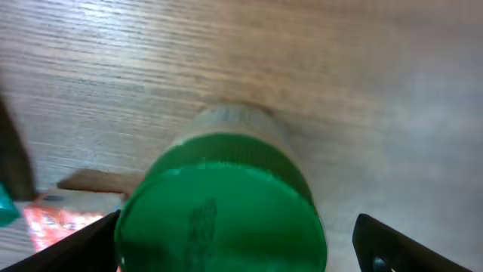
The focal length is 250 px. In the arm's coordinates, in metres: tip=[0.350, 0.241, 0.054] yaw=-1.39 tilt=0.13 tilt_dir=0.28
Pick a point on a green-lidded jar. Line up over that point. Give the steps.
Green-lidded jar: at (219, 204)
Going straight down, the gripper lands at: (238, 225)
Gap right in the picture ≈ -0.005 m
Gap up in the picture ≈ 0.021 m
Picture right, in the arm's axes = (cos(yaw), sin(yaw)) = (cos(-1.39), sin(-1.39)) = (0.180, -0.984)
Picture up, in the arm's axes = (-sin(yaw), cos(yaw)) = (0.984, 0.180)
Move = gap right * picture right + gap up * picture up = -0.005 * (0.180, -0.984) + 0.021 * (0.984, 0.180) = (0.020, 0.009) m
Goal = tip + move = (0.350, 0.241) + (0.020, 0.009) = (0.370, 0.250) m
Distance to move = sqrt(0.020^2 + 0.009^2) = 0.022 m
Lined up already (within 0.02 m)? 0.022 >= 0.02, so no
